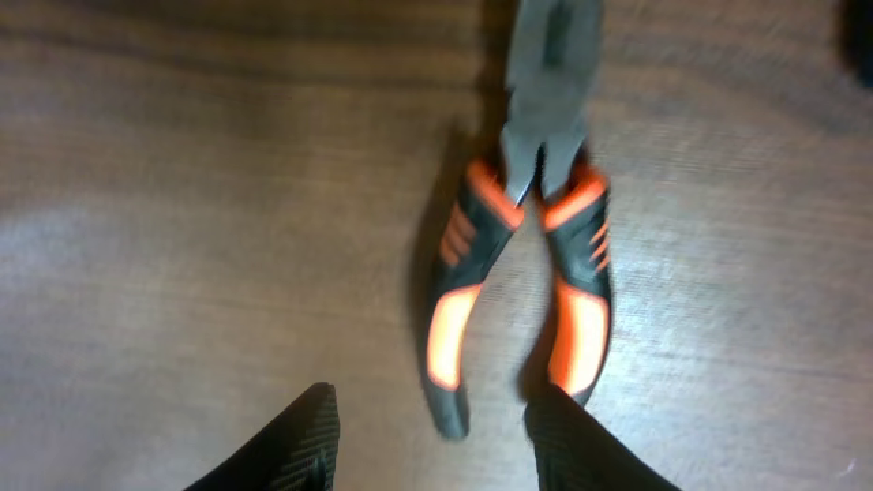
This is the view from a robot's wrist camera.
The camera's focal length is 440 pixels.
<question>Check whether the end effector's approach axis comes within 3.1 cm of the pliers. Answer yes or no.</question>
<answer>No</answer>
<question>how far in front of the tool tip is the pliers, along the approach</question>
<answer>2.9 cm</answer>
